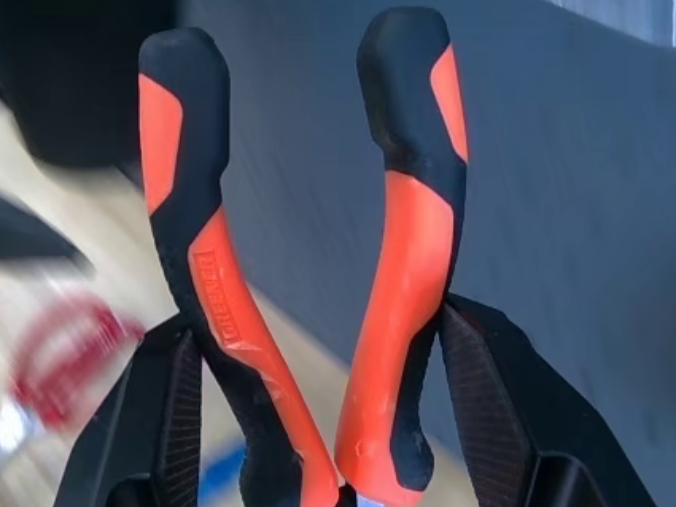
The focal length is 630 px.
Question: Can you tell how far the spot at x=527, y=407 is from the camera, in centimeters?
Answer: 9.3 cm

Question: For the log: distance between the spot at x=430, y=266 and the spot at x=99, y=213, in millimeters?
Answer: 410 mm

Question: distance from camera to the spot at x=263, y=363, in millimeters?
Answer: 110 mm

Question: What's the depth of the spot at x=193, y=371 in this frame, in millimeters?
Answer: 107 mm

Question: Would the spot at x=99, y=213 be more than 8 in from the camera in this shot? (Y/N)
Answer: Y

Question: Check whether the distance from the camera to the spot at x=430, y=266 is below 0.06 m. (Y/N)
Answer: N

